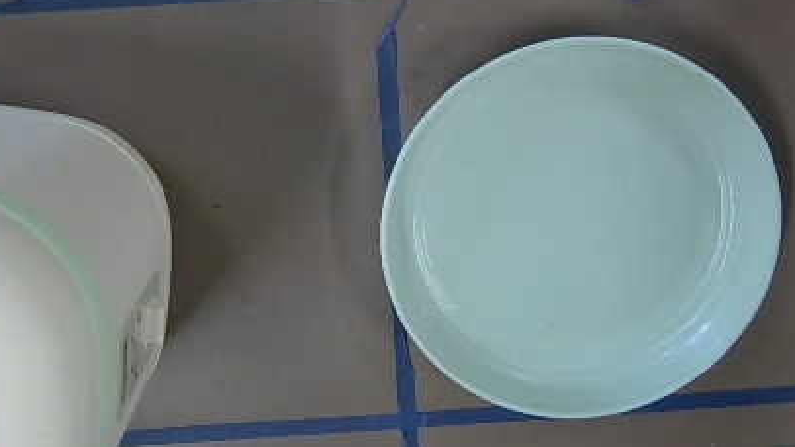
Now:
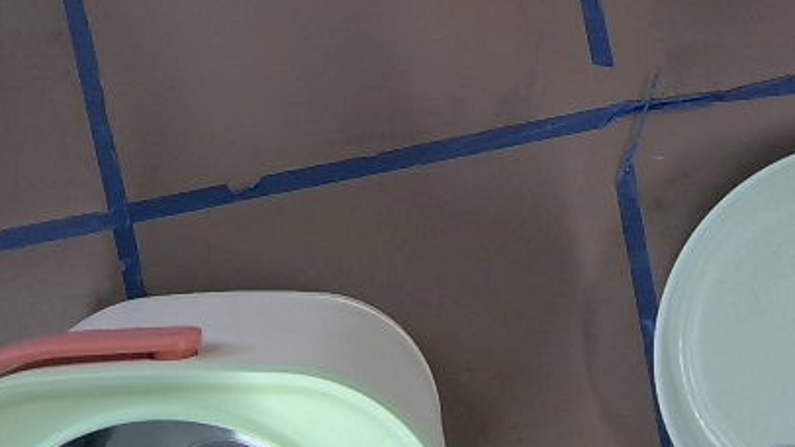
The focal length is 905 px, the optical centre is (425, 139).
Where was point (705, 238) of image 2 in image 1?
[448, 111]
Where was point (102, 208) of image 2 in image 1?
out of view
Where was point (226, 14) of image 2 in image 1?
out of view
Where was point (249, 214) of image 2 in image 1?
[9, 29]
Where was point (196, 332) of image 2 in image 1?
out of view
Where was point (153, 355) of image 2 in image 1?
out of view
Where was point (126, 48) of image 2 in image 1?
out of view
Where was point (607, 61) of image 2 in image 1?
out of view
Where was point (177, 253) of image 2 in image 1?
out of view
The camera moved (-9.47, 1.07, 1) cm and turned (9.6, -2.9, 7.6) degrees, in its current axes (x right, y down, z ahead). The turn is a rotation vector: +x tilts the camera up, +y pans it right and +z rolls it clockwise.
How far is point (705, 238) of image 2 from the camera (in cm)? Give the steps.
Match in image 1: (448, 111)
Lens distortion: small
Corrected for the turn = (448, 111) rotated by (-9.6, 2.9, -7.6) degrees = (500, 257)
Parallax in x = 500 − 705 = -205 px
Pixels from centre = 500 − 425 = 75 px
Depth = (focal length × move right − pixels from centre × move ahead) ÷ parallax = (905 × (-9.47) − 75 × 1) ÷ (-205) = (-8570.35 − 75) ÷ (-205) = -8645.35 ÷ (-205) = 42.2 cm
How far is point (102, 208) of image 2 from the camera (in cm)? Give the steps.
Match in image 1: out of view, so can't triangulate
Depth by eye ≈ 44.1 cm
